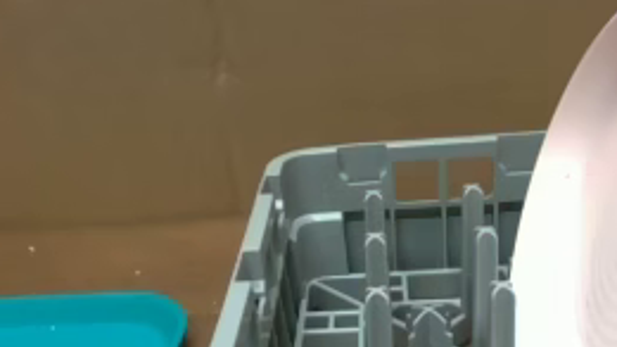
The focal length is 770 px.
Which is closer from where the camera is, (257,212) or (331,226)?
(257,212)

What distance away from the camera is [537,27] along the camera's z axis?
1.892 ft

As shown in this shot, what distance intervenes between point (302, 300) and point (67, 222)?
10.90 inches

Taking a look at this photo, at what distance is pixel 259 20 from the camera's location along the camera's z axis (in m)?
0.591

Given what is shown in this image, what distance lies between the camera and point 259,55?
1.970 ft

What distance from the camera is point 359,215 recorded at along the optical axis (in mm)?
491

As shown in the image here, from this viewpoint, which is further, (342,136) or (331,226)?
(342,136)

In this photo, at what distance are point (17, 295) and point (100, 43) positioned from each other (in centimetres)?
20.2

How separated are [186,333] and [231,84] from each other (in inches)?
8.51

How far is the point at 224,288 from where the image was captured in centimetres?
52.1

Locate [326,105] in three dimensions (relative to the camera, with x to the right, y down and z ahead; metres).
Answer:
(0.014, -0.052, 0.610)

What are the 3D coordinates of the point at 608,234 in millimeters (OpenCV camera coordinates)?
(134, 27, 342)

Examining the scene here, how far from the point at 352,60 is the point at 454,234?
0.171m

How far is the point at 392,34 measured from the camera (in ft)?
1.925

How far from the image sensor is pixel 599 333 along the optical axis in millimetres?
321

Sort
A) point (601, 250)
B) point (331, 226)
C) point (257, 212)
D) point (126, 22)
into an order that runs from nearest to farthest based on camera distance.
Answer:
point (601, 250) < point (257, 212) < point (331, 226) < point (126, 22)

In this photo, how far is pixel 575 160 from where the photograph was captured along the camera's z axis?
380 mm

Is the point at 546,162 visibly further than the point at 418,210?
No

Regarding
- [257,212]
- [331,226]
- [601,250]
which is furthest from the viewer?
[331,226]

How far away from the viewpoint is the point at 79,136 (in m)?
0.636

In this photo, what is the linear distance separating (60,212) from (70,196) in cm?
1.9

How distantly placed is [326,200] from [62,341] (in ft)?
0.617

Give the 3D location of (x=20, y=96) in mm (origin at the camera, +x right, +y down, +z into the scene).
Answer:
(-231, -61, 627)
